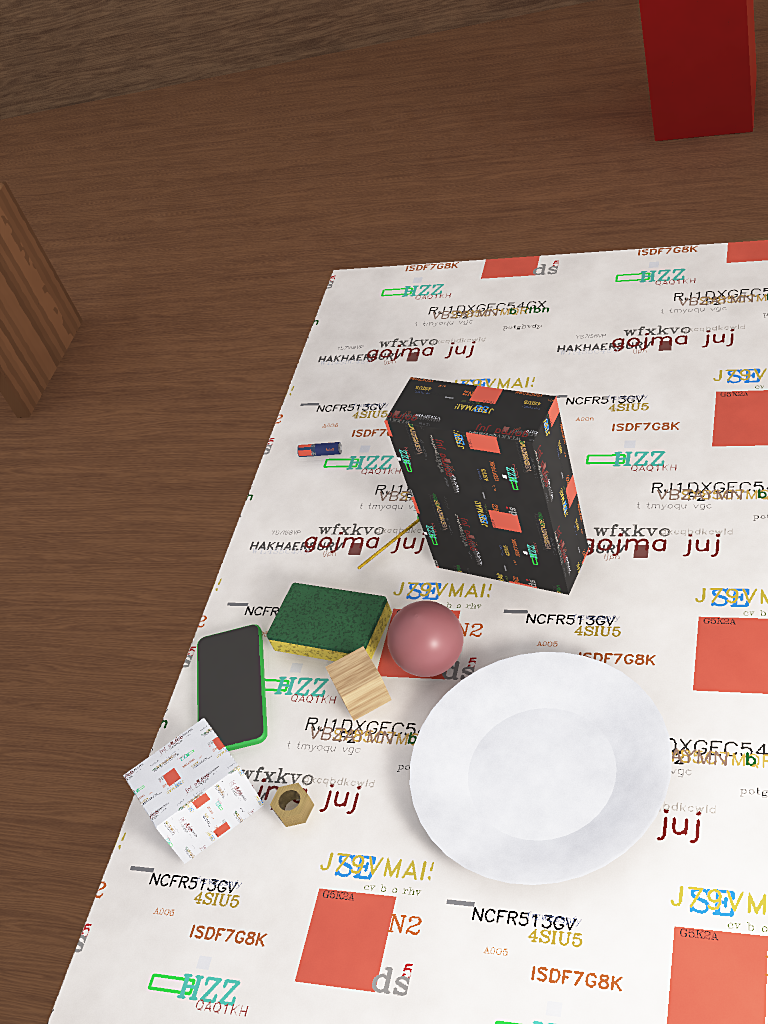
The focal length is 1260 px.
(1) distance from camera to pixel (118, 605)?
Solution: 7.6 feet.
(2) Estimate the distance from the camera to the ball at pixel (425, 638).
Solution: 3.8 feet.
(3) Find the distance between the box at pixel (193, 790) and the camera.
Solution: 3.6 feet.
